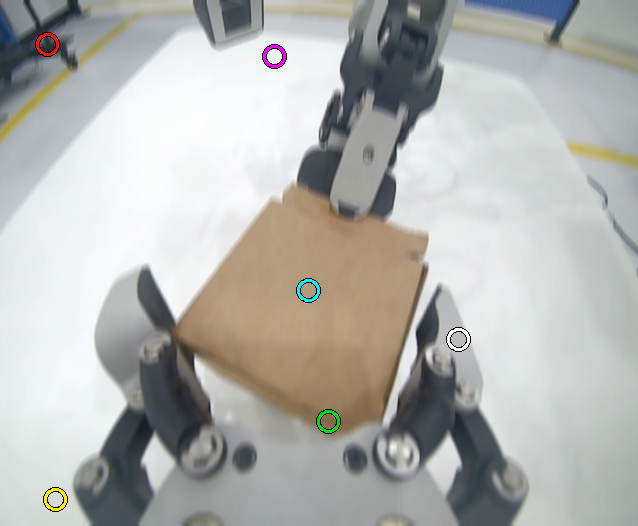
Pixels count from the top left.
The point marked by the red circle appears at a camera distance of 1514 millimeters.
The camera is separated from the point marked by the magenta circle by 392 millimeters.
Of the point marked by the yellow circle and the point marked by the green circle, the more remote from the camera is the point marked by the yellow circle.
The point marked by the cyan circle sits 107 millimeters from the camera.
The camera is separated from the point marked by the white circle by 95 millimeters.
